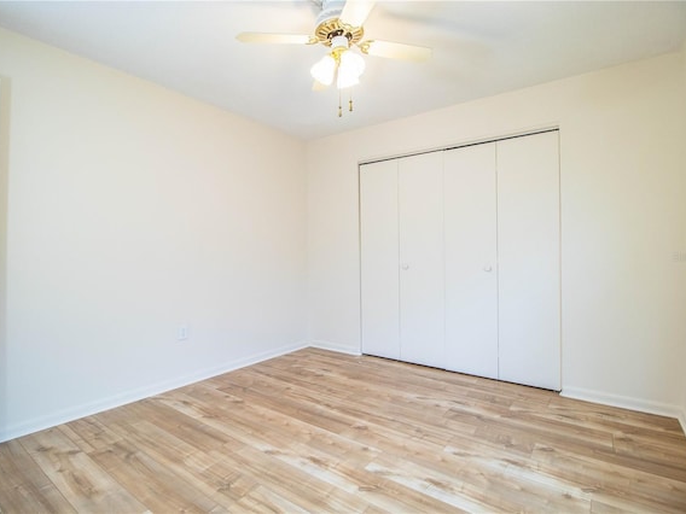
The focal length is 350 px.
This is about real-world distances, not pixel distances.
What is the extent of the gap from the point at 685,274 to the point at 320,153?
10.8 feet

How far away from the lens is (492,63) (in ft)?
8.10

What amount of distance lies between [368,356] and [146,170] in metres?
2.74

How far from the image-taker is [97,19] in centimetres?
192

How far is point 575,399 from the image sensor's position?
8.63 feet

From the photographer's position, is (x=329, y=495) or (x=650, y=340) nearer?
(x=329, y=495)

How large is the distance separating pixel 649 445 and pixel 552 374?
2.63 feet

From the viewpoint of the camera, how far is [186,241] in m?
2.91

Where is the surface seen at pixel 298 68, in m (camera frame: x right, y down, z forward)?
(-0.31, -1.33, 2.44)

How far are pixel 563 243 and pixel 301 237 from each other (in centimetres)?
259

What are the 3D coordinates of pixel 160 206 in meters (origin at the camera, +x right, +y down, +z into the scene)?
(-1.47, -0.40, 2.73)

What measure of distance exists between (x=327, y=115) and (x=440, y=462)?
294 cm

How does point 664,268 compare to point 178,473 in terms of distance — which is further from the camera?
point 664,268

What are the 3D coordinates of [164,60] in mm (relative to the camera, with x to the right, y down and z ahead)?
(-1226, -1347, 2341)

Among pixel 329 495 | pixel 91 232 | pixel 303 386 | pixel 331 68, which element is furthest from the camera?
pixel 303 386

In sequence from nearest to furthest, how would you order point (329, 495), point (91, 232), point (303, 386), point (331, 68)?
point (329, 495) < point (331, 68) < point (91, 232) < point (303, 386)

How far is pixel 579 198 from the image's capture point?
104 inches

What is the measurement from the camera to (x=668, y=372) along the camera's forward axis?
238 centimetres

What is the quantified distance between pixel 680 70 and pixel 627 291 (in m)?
1.47

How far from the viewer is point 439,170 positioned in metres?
3.32

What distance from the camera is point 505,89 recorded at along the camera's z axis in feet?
9.45

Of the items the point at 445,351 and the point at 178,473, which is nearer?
the point at 178,473

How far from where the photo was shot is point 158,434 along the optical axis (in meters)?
2.07
